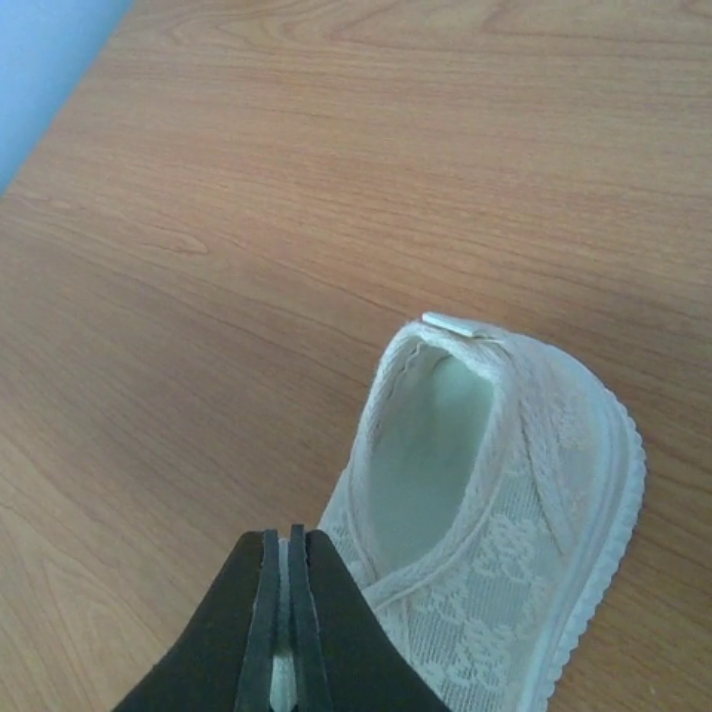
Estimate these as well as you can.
Is the sneaker leftwards compared to the claw? Answer yes or no. no
Please report the distance between the fingertips and the sole. Around 12.0 cm, I'd say.
How far ahead of your fingertips is the sneaker, counting only the way the gripper faces? The sneaker is 4.1 cm ahead.
